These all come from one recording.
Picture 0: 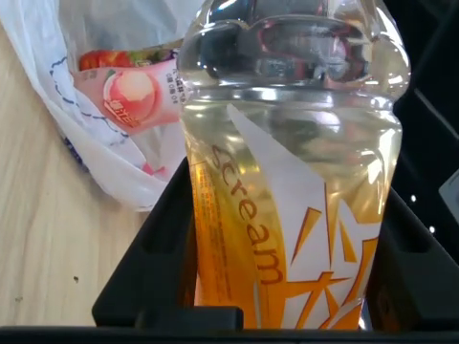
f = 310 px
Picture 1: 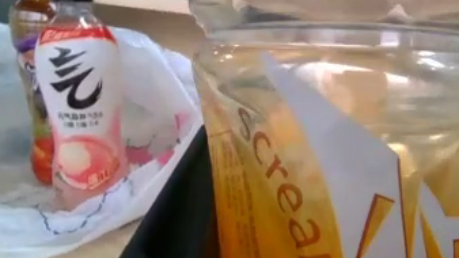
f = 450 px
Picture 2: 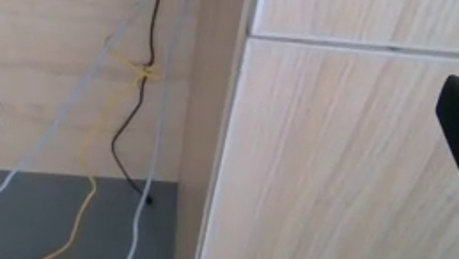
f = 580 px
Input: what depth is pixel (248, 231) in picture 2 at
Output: ~0.543m.
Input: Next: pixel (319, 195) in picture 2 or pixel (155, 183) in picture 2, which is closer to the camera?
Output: Pixel (319, 195) in picture 2.
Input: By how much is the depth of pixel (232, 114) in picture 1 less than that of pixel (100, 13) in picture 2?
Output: 0.906m.
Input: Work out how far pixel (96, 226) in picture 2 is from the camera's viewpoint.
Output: ~1.222m.
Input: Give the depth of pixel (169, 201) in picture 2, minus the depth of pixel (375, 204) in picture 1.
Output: 1.197m.
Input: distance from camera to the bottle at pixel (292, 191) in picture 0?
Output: ~0.077m.
